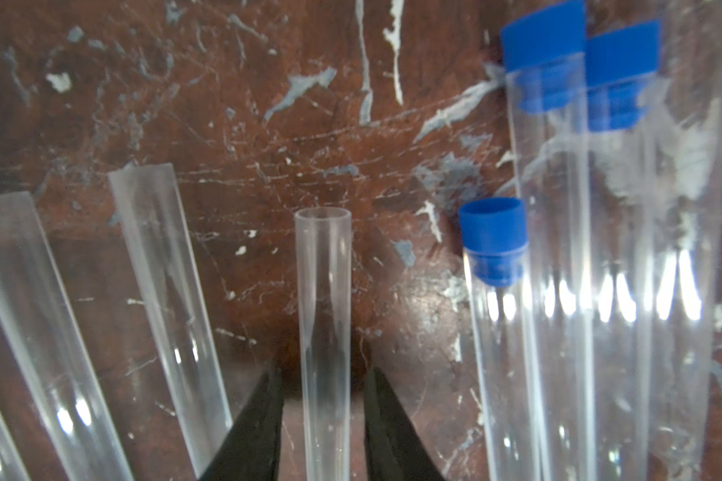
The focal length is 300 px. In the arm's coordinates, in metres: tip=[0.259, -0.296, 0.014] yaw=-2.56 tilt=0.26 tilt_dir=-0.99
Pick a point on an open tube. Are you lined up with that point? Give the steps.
Open tube: pixel (323, 297)
Where the gripper would land: (322, 378)
Error right in the picture ≈ 0.001 m
Error up in the picture ≈ 0.027 m
Picture right, in the arm's axes = (cos(yaw), sin(yaw)) = (cos(-2.56), sin(-2.56)) = (-0.836, -0.549)
Picture up, in the arm's axes = (-sin(yaw), cos(yaw)) = (0.549, -0.836)
Move = error right * picture right + error up * picture up = 0.001 * (-0.836, -0.549) + 0.027 * (0.549, -0.836) = (0.014, -0.023) m
Goal = tip + move = (0.259, -0.296) + (0.014, -0.023) = (0.273, -0.319) m
Length of the move = sqrt(0.014^2 + (-0.023)^2) = 0.027 m
Lined up (within 0.02 m)? 0.027 >= 0.02, so no
